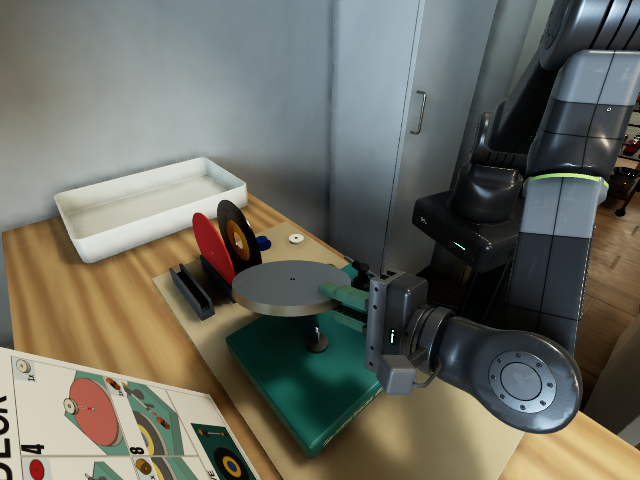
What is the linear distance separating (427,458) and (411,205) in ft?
3.88

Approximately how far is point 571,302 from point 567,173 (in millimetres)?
126

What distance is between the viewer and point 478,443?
16.82 inches

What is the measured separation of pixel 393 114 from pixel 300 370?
102.5 cm

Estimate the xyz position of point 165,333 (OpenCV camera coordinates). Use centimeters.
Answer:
(-28.2, 17.0, 58.4)

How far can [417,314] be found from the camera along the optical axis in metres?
0.32

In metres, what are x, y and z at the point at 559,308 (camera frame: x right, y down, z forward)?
(0.231, 0.066, 0.309)

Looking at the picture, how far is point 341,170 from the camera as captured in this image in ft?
5.03

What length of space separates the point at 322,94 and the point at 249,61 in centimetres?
36.6

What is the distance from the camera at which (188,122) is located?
105.4 centimetres

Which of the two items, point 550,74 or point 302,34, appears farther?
point 302,34

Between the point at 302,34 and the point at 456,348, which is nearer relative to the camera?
the point at 456,348

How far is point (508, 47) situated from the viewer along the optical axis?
1271mm

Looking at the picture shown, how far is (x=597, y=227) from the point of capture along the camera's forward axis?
241.1 cm

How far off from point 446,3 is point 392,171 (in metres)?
0.56

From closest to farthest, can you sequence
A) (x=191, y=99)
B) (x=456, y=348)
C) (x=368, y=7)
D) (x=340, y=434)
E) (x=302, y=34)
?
(x=456, y=348)
(x=340, y=434)
(x=191, y=99)
(x=368, y=7)
(x=302, y=34)

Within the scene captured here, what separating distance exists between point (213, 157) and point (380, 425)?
1024 mm

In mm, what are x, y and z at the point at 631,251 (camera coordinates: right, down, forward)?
(2107, 78, 2168)

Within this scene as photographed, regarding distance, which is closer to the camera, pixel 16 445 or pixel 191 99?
pixel 16 445

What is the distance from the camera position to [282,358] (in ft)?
1.60

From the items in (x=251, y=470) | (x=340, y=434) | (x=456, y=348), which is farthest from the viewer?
(x=340, y=434)

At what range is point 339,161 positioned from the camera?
1.52 meters

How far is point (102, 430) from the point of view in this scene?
0.913 feet
